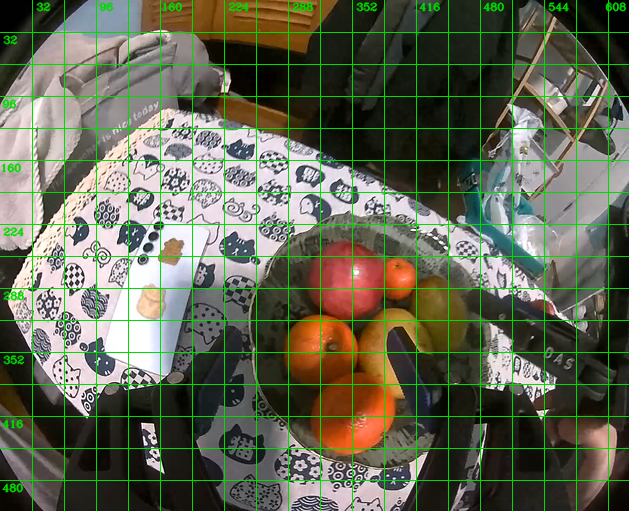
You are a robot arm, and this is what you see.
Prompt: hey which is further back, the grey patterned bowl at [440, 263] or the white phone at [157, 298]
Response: The grey patterned bowl.

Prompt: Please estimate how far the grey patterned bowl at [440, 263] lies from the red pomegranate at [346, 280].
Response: About 15.1 centimeters.

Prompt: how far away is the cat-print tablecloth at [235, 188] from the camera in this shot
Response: About 27.4 centimeters.

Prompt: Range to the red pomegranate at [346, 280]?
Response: About 18.6 centimeters.

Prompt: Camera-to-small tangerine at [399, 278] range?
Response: About 23.2 centimeters.

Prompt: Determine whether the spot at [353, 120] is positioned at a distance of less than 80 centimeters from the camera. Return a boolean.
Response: True

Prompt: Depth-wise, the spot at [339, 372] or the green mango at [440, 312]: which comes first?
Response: The spot at [339, 372].

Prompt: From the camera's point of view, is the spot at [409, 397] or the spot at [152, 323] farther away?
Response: The spot at [152, 323].

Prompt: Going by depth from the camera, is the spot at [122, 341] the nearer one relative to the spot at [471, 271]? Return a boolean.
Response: True

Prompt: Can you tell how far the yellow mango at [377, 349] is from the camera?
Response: About 18.1 centimeters.

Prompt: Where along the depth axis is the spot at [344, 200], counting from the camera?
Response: About 29.8 centimeters.

